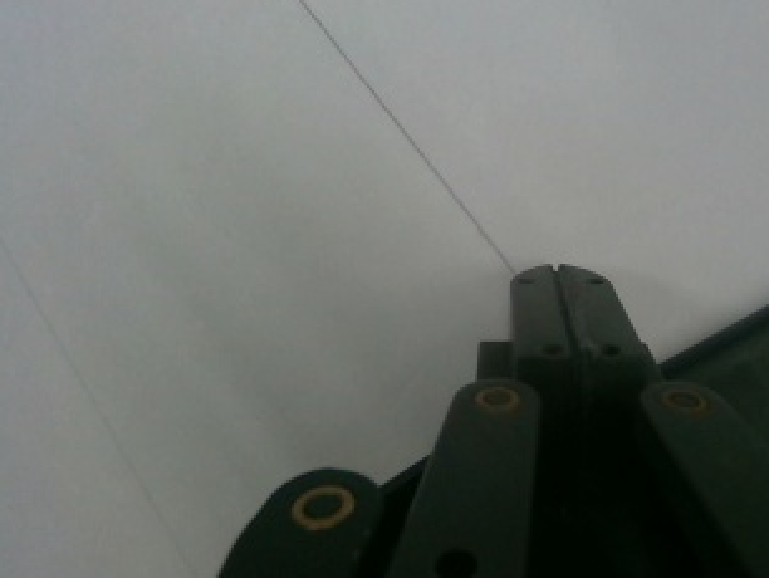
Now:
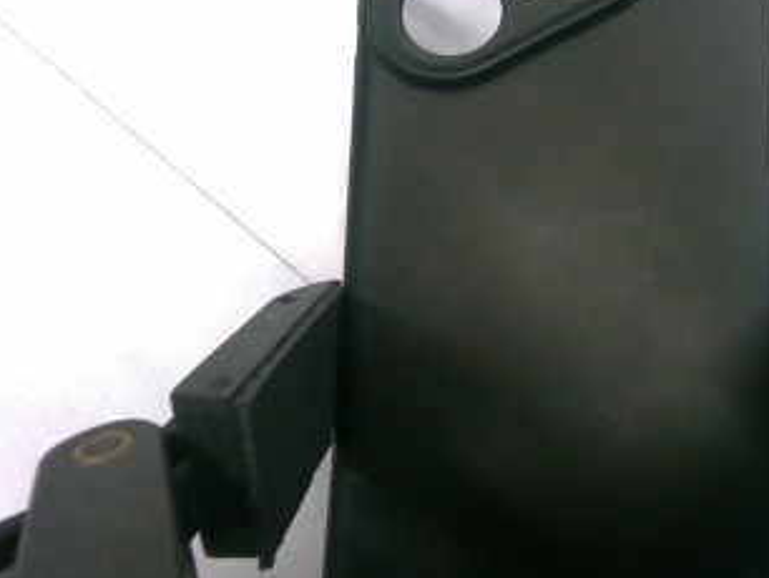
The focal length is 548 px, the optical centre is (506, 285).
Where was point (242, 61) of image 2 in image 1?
[668, 229]
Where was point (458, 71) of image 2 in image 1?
moved
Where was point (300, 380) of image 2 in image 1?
on the gripper
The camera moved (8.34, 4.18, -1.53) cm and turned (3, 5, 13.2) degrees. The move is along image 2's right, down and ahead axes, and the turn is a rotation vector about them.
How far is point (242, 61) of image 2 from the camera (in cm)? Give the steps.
In image 1: (668, 229)
Lens distortion: small
Without the rotation = (668, 229) rotated by (-3, -5, -13.2) degrees = (604, 229)
Shift in x = 604 - 242 = 362 px
Pixels from centre = 604 - 506 = 98 px
Depth = (focal length * move right - pixels from centre * move ahead) / shift = (548 * 8.34 - 98 * (-1.53)) / 362 = (4570.32 - (-149.94)) / 362 = 4720.26 / 362 = 13.0 cm
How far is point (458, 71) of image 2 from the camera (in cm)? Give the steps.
In image 1: it moved, so can't triangulate
Depth by eye: about 8.2 cm
